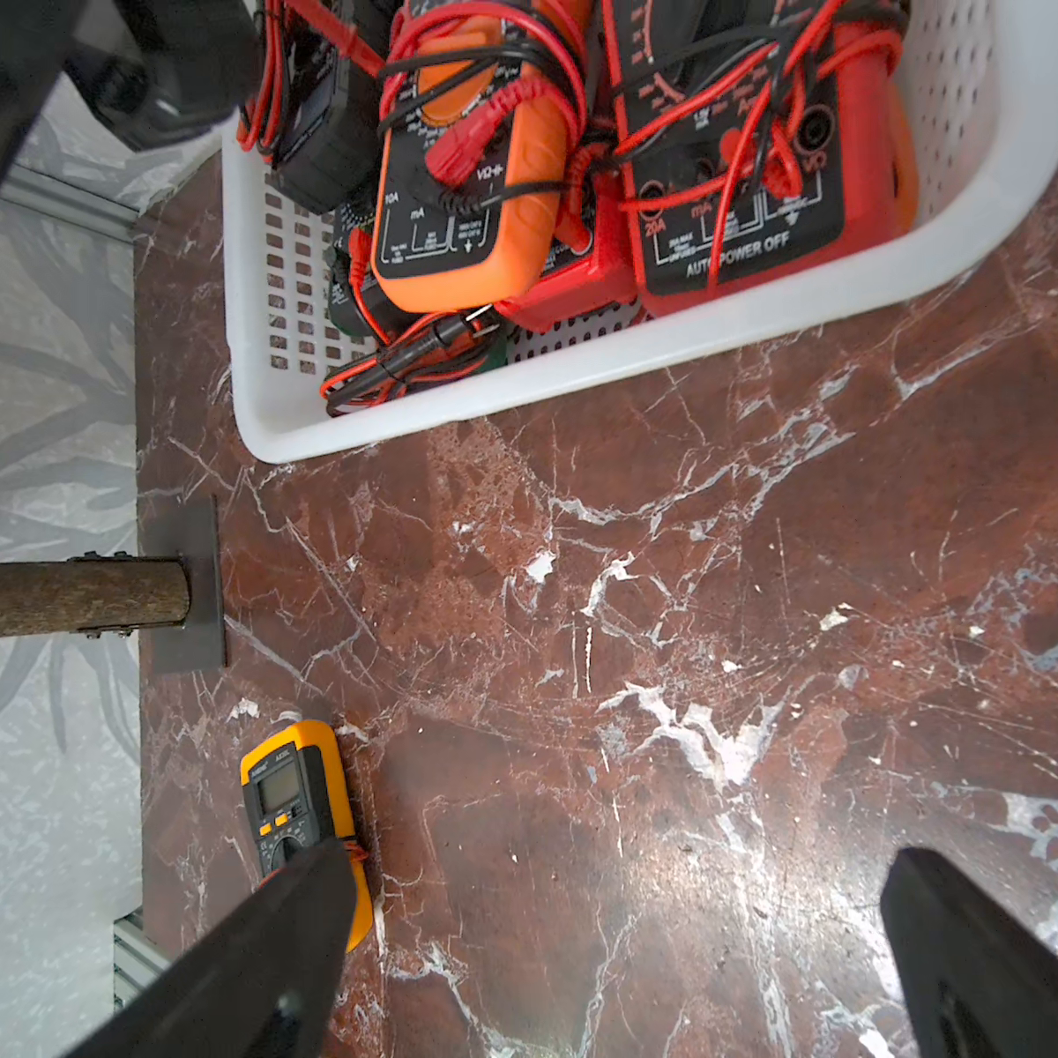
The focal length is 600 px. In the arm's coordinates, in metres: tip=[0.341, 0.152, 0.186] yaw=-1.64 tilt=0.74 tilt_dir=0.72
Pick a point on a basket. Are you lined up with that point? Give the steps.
Basket: pixel (988, 75)
Where the gripper would land, going straight down: (853, 676)
Gap right in the picture ≈ 0.051 m
Gap up in the picture ≈ 0.151 m
Picture right, in the arm's axes = (cos(yaw), sin(yaw)) = (cos(-1.64), sin(-1.64)) = (-0.069, -0.998)
Picture up, in the arm's axes = (-sin(yaw), cos(yaw)) = (0.998, -0.069)
Move = gap right × picture right + gap up × picture up = 0.051 × (-0.069, -0.998) + 0.151 × (0.998, -0.069) = (0.147, -0.061) m
Target = tip + move = (0.341, 0.152) + (0.147, -0.061) = (0.488, 0.091) m
Length of the move = √(0.147² + (-0.061)²) = 0.159 m
Lined up (within 0.02 m)? 0.159 ≥ 0.02, so no
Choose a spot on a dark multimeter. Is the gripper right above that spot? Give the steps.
Dark multimeter: pixel (289, 773)
Where the gripper would land, going straight down: (853, 676)
Gap right in the picture ≈ -0.364 m
Gap up in the picture ≈ -0.096 m
Picture right, in the arm's axes = (cos(yaw), sin(yaw)) = (cos(-1.64), sin(-1.64)) = (-0.069, -0.998)
Picture up, in the arm's axes = (-sin(yaw), cos(yaw)) = (0.998, -0.069)
Move = gap right × picture right + gap up × picture up = -0.364 × (-0.069, -0.998) + (-0.096) × (0.998, -0.069) = (-0.071, 0.370) m
Target = tip + move = (0.341, 0.152) + (-0.071, 0.370) = (0.270, 0.522) m
Length of the move = √((-0.071)² + 0.370²) = 0.377 m
Lined up (within 0.02 m)? 0.377 ≥ 0.02, so no
